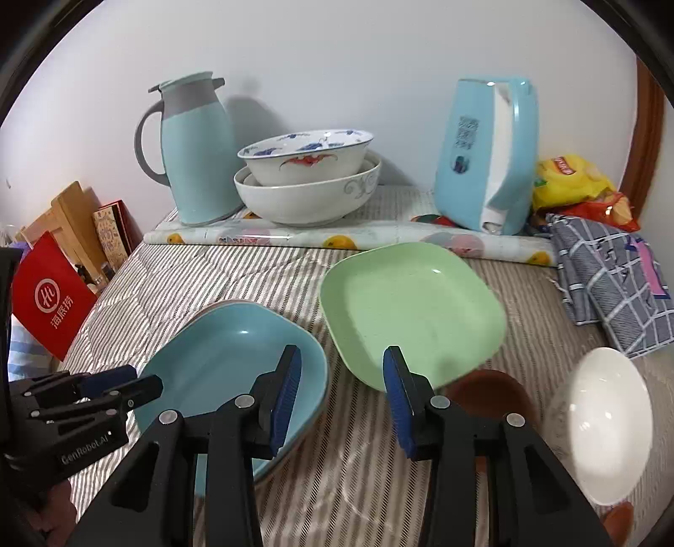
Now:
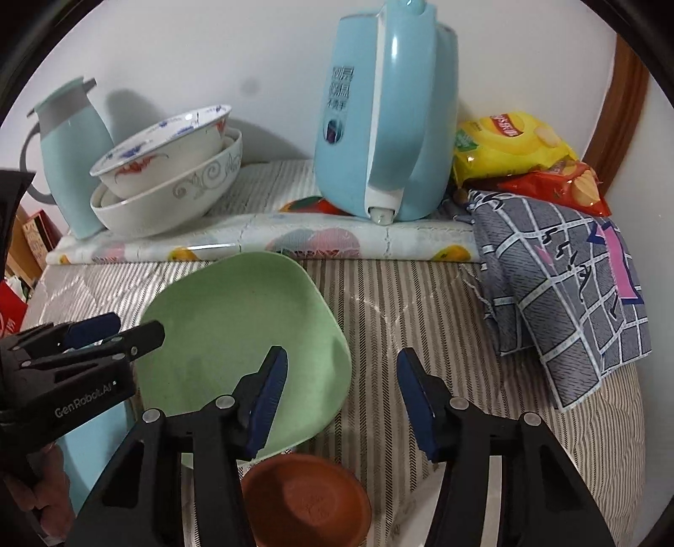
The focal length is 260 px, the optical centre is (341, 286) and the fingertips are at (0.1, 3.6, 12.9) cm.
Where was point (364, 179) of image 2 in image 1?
[482, 201]
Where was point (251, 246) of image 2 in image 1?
[407, 240]
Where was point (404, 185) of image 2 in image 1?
[509, 207]
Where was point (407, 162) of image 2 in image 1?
[520, 189]
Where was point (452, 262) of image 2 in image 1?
[538, 265]
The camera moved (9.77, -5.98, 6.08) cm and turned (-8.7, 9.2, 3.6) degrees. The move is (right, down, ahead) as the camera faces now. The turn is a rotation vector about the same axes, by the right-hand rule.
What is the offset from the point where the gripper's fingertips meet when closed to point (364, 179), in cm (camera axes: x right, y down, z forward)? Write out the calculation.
In image 1: (482, 201)
Lens distortion: too large to triangulate
Depth by eye ≈ 20.8 cm
Right of the camera ≈ 2.0 cm
Down from the camera ≈ -9.2 cm
Offset = (right, down, depth) - fingertips = (2.0, -9.2, 20.8) - (0.1, 3.6, 12.9) = (1.9, -12.8, 7.9) cm
Between the fingers? no
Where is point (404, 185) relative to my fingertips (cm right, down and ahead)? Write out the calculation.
In image 1: (509, 207)
Lens distortion: too large to triangulate
Depth by eye ≈ 19.3 cm
Right of the camera ≈ 5.0 cm
Down from the camera ≈ -8.1 cm
Offset = (right, down, depth) - fingertips = (5.0, -8.1, 19.3) - (0.1, 3.6, 12.9) = (4.9, -11.7, 6.4) cm
Between the fingers? no
